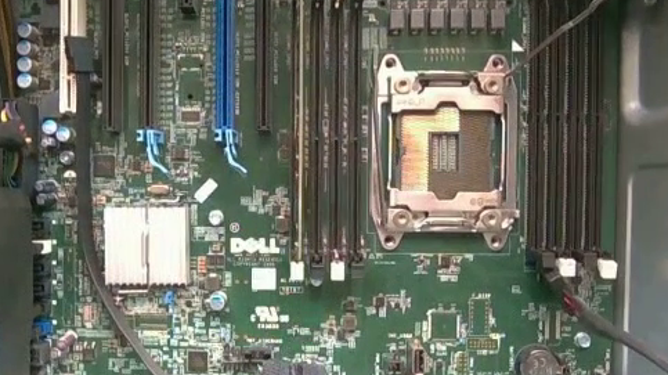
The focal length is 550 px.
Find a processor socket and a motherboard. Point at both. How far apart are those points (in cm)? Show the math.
Processor socket: pixel (446, 143), depth ≈ 28.8 cm
Motherboard: pixel (342, 180), depth ≈ 29.0 cm
Difference across the image ≈ 5.8 cm
Depth difference = 29.0 - 28.8 = 0.2 cm
Total distance = √(difference across the image² + depth difference²) = √(5.8² + 0.2²) = 5.8 cm
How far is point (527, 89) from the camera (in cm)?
28.7
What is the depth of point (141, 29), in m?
0.29
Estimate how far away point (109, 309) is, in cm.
28.8
